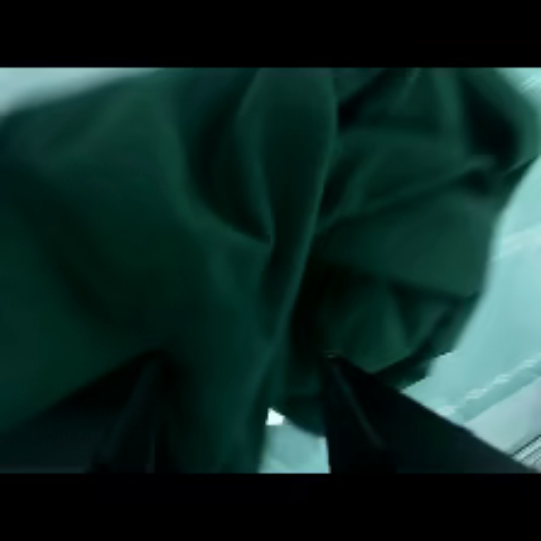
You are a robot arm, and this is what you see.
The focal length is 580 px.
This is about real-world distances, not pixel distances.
Tell me the distance between the spot at (489, 431) and the spot at (501, 351).
about 6.4 cm
Report the depth value at the spot at (501, 351).
about 45.3 cm
Quick one: depth of the spot at (489, 431)?
about 45.8 cm
So how far away from us is the spot at (496, 435) in this picture?
about 46.4 cm
Estimate the true distance between the spot at (515, 344) and the spot at (496, 435).
about 7.5 cm
